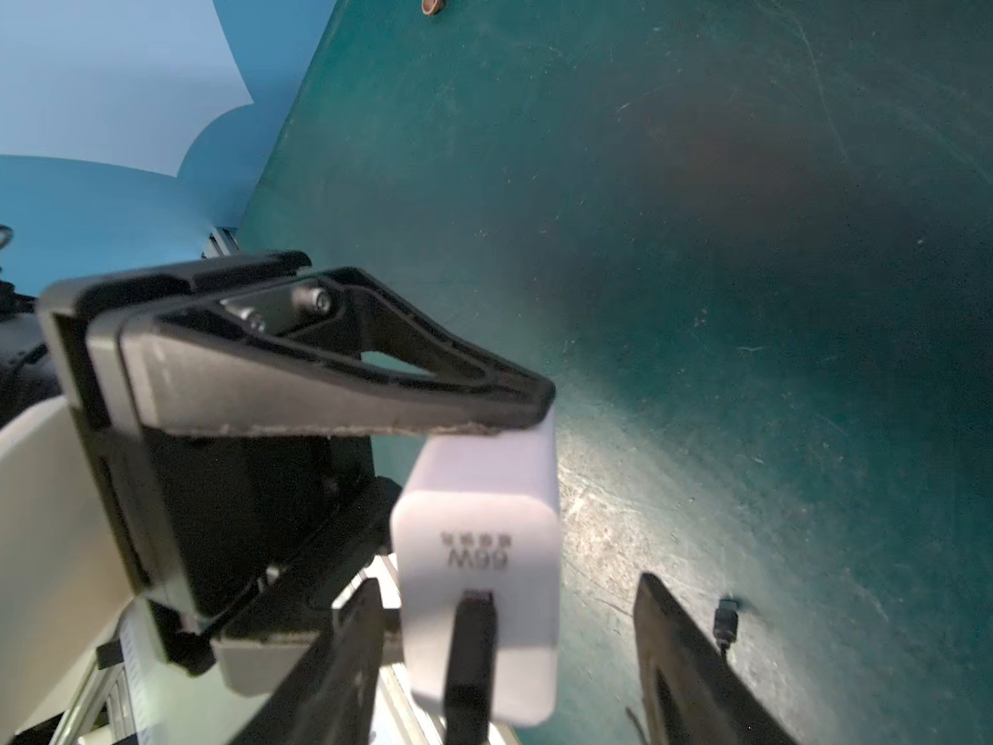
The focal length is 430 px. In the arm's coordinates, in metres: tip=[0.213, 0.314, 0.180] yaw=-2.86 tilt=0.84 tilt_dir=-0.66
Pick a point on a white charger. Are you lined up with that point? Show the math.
White charger: pixel (475, 516)
Spot straight below the gripper: (502, 609)
Gap right in the picture ≈ 0.012 m, ignoring height (the point only appears left of the landing spot because of the viewpoint)
Gap up in the picture ≈ 0.023 m
Picture right, in the arm's axes = (cos(yaw), sin(yaw)) = (cos(-2.86), sin(-2.86)) = (-0.961, -0.278)
Picture up, in the arm's axes = (-sin(yaw), cos(yaw)) = (0.278, -0.961)
Move = gap right × picture right + gap up × picture up = 0.012 × (-0.961, -0.278) + 0.023 × (0.278, -0.961) = (-0.005, -0.025) m
Target = tip + move = (0.213, 0.314) + (-0.005, -0.025) = (0.208, 0.289) m
Length of the move = √((-0.005)² + (-0.025)²) = 0.025 m
Lined up (within 0.02 m)? 0.025 ≥ 0.02, so no
